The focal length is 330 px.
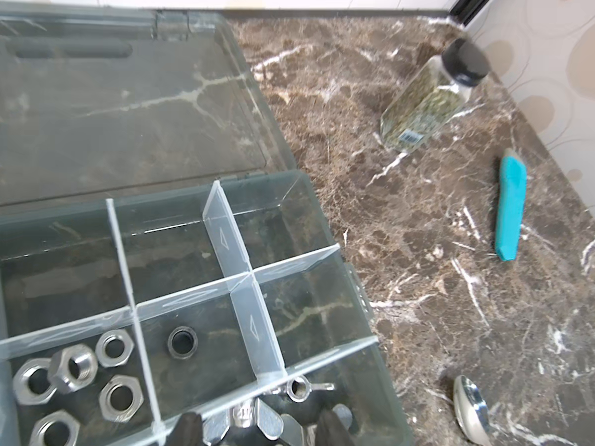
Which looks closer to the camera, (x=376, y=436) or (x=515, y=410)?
(x=376, y=436)

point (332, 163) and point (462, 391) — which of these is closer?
point (462, 391)

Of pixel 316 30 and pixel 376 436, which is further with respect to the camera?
pixel 316 30

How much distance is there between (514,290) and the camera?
39.4cm

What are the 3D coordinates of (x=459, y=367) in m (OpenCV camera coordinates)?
(0.146, 0.125, 0.322)

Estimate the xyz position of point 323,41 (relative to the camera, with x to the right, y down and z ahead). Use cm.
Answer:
(2.8, -21.1, 43.6)

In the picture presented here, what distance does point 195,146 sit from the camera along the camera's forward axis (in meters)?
0.296

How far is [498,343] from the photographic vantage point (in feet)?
1.158

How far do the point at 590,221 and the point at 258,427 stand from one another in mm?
534

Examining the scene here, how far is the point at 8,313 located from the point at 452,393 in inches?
13.75

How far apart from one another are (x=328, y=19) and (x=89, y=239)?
396 millimetres

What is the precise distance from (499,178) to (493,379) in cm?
24.3

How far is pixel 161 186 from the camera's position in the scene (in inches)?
10.50

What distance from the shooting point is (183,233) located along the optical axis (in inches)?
10.07

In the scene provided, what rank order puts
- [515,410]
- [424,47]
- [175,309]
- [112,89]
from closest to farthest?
[175,309] < [112,89] < [515,410] < [424,47]

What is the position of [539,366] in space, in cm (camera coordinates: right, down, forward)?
(24.1, 13.6, 36.4)

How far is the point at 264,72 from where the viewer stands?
1.222 ft

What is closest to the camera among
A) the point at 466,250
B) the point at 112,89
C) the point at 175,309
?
the point at 175,309

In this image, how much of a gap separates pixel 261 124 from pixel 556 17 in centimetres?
52.1

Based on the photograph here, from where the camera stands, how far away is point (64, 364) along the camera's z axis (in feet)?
0.570

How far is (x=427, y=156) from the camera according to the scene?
42.6 centimetres

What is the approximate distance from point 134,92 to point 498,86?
534 millimetres

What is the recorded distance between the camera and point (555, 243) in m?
0.460
